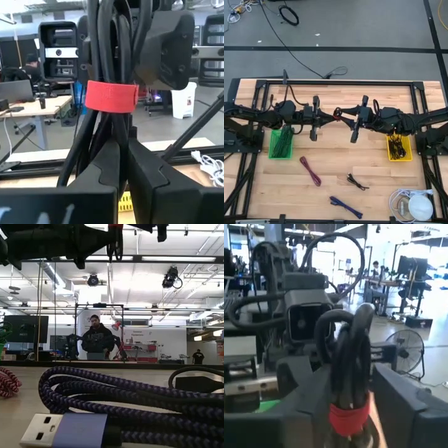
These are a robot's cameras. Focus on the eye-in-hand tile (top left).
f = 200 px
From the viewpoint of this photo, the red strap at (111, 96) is 9.1 cm away.
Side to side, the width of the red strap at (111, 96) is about 1.3 cm.
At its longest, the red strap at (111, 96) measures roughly 2.4 cm.
